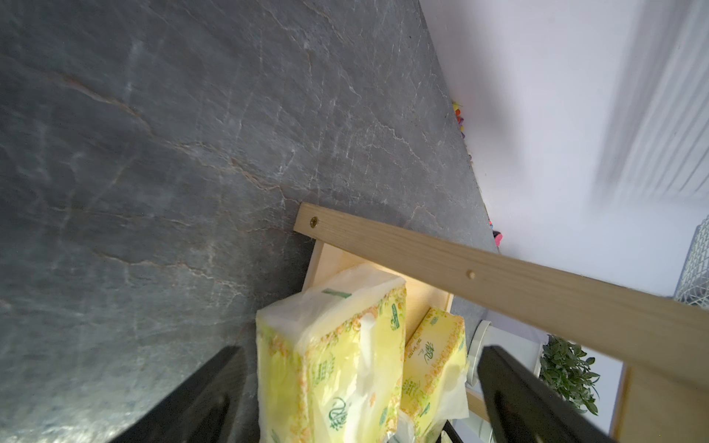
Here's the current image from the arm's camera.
1. How much more must the gripper move forward for its fingers to be level with the yellow-green tissue pack near (331, 339)? Roughly is fine. Say it as you would aloud.
Two centimetres.
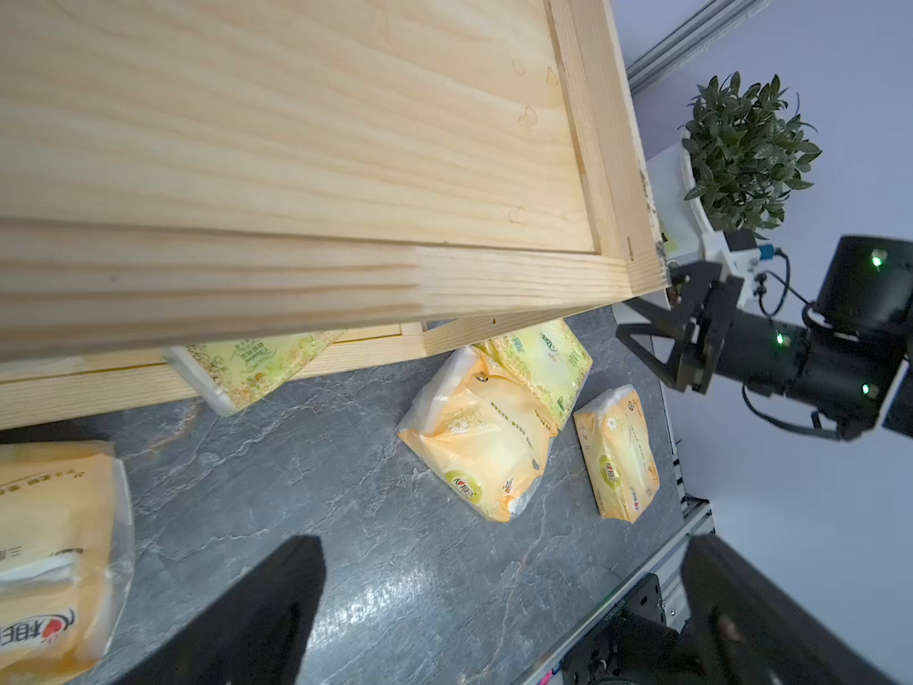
2. How much more must the gripper move forward for its fingers to be level with the yellow-green tissue pack near (542, 353)? Roughly is fine. Say it as you would aloud.
Twenty-eight centimetres.
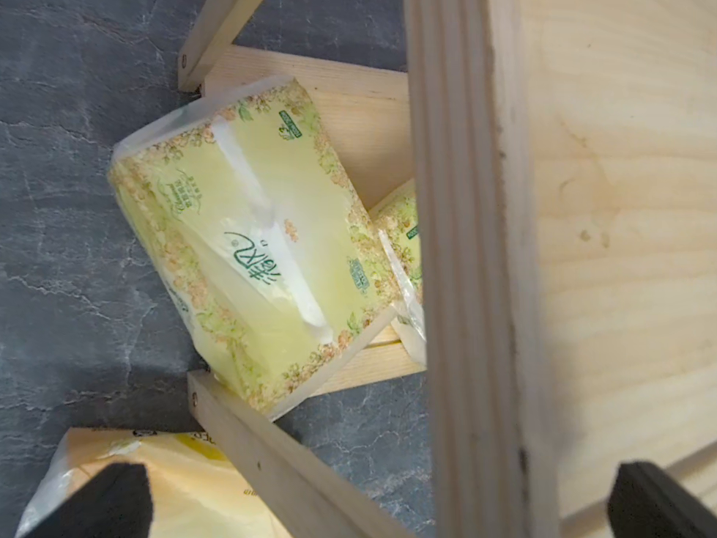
3. How much more must the gripper move forward for its fingers to be level with the yellow-green tissue pack near (235, 192)? Roughly is fine. Say it as you would aloud.
Fourteen centimetres.
